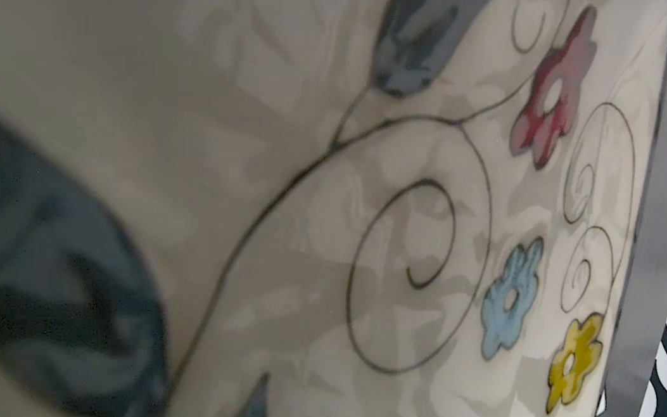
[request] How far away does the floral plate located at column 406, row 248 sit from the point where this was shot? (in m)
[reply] ~0.099 metres
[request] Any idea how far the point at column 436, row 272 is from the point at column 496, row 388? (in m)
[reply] ~0.059 metres
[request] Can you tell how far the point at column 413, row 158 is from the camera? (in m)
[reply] ~0.094 metres
